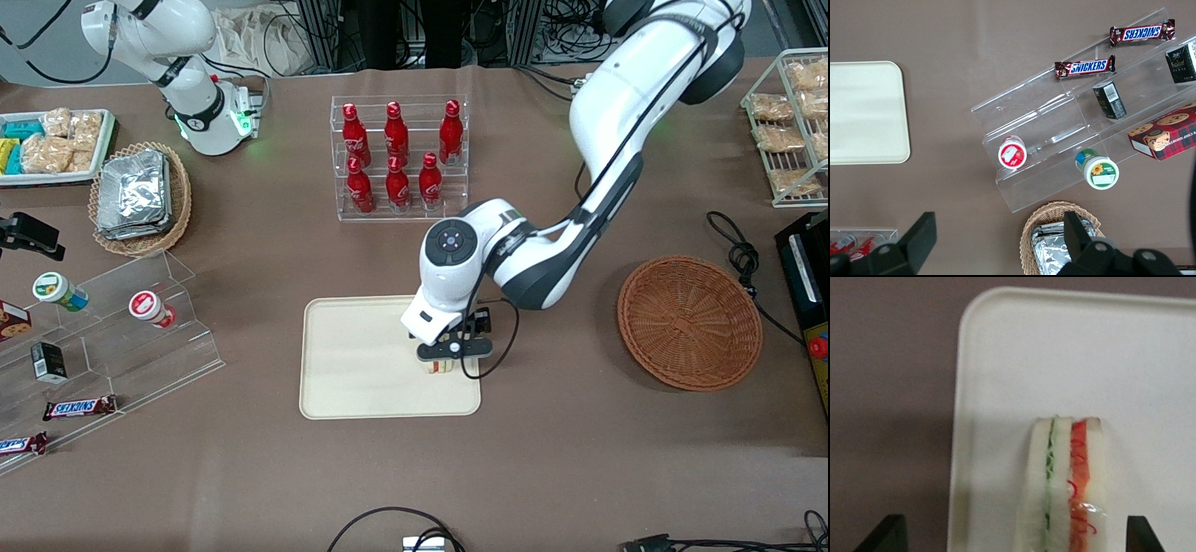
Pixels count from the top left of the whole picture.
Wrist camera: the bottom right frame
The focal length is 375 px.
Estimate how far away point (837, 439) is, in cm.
28.3
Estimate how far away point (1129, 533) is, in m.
0.139
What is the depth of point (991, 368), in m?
0.278
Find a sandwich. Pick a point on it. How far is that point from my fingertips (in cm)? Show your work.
Where the fingertips would meet: pixel (1019, 520), depth ≈ 16.3 cm
Sandwich: pixel (1064, 531), depth ≈ 20.5 cm
Forward = object depth - fingertip depth = 20.5 - 16.3 = 4.2 cm
Right of the fingertips ≈ 2.2 cm
Down from the fingertips ≈ 1.9 cm
Total distance = √(forward² + right² + down²) = √(4.2² + 2.2² + 1.9²) = 5.1 cm
